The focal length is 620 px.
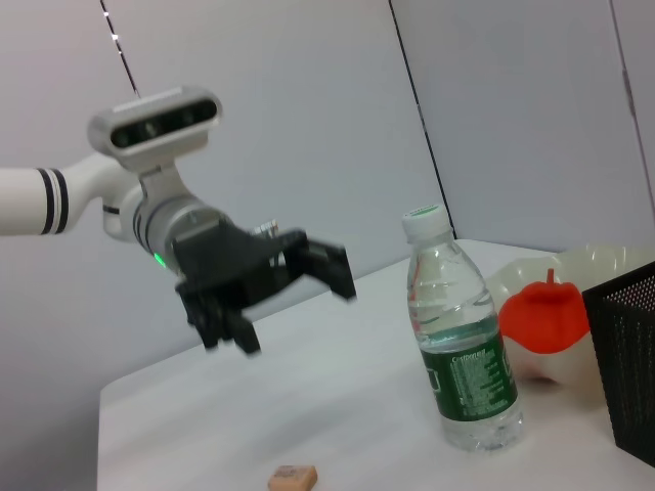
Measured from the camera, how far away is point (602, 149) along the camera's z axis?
0.685m

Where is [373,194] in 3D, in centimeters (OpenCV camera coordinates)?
(6.1, -8.3, 98.5)

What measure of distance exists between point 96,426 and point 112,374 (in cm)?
7.7

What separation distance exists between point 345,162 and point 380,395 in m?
0.468

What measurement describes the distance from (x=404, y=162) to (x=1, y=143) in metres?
0.574

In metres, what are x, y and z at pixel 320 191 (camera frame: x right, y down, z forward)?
(-0.021, -0.085, 0.958)

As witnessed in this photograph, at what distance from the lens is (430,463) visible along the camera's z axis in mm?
455

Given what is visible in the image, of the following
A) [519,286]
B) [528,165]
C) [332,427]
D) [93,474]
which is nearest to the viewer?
[332,427]

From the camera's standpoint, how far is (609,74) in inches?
25.17

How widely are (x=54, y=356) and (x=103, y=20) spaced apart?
0.462 meters

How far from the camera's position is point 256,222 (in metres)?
0.934

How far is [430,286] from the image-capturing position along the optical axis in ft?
1.405

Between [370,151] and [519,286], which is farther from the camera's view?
[370,151]

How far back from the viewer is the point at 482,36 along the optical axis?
0.790 m

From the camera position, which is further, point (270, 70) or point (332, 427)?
point (270, 70)

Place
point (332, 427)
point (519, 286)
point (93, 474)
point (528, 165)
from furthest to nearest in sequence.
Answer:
point (93, 474) → point (528, 165) → point (519, 286) → point (332, 427)

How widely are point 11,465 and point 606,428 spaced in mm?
794

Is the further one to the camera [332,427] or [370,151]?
[370,151]

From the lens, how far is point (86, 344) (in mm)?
880

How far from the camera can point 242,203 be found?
922 mm

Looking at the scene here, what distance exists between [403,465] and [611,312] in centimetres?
19.3

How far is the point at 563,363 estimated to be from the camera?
45.5 centimetres

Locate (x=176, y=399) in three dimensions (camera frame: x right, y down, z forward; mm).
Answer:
(-186, 180, 734)
